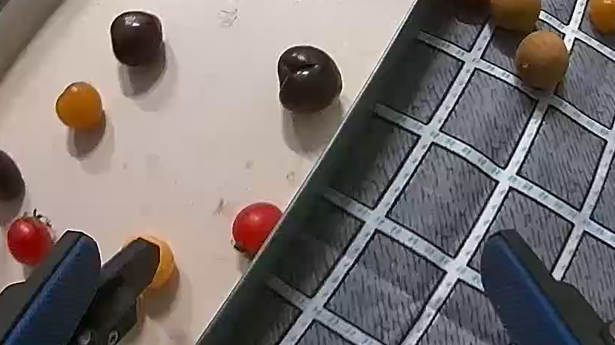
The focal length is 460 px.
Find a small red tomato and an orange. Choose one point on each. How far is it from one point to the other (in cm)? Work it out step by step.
Small red tomato: at (256, 220), depth ~ 16.6 cm
Orange: at (606, 9), depth ~ 18.3 cm
Offset across the image ~ 19.2 cm
Depth offset = 18.3 - 16.6 = 1.7 cm
Total distance = sqrt(offset across the image**2 + depth offset**2) = sqrt(19.2**2 + 1.7**2) = 19.3 cm
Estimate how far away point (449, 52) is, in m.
0.202
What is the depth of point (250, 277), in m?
0.150
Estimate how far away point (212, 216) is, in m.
0.186
